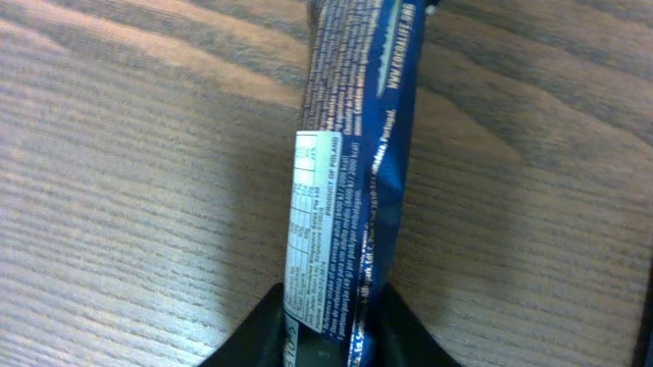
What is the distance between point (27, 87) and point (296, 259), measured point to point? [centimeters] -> The distance is about 10.2 cm.
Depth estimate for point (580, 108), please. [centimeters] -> The depth is 9.2 cm.
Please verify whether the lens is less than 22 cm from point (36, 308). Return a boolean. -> true
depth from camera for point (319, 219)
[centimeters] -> I'd estimate 7.0 cm.
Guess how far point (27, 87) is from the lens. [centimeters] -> Roughly 10.2 cm.
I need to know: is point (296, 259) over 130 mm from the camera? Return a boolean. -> false
